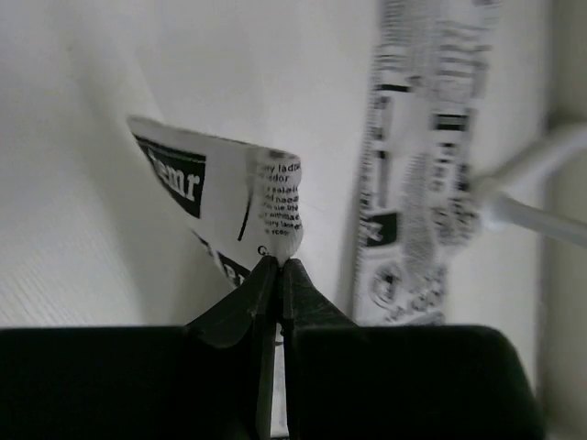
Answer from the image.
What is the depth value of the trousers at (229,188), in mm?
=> I'd say 155mm.
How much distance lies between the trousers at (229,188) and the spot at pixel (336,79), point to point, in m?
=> Close to 0.182m.
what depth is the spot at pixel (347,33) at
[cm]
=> The depth is 28.4cm.
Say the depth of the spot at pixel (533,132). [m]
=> That's 0.438m.
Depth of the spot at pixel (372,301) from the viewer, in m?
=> I'd estimate 0.366m.
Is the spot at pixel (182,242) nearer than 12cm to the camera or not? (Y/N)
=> N
